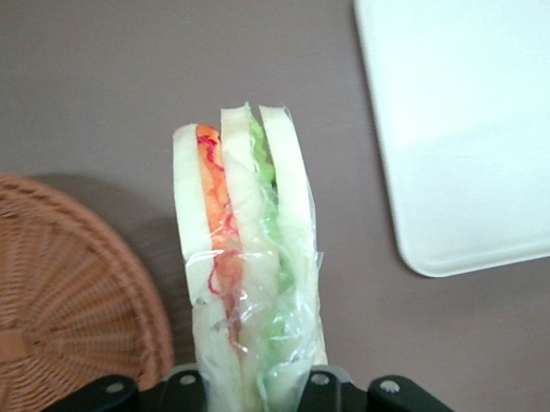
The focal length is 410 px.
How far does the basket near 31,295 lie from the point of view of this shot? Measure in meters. 0.353 meters
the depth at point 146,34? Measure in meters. 0.355 meters
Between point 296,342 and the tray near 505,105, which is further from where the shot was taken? the tray near 505,105
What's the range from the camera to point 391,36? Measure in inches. 13.4 inches
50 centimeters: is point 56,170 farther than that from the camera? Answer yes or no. no
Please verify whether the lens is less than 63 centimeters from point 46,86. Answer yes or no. yes
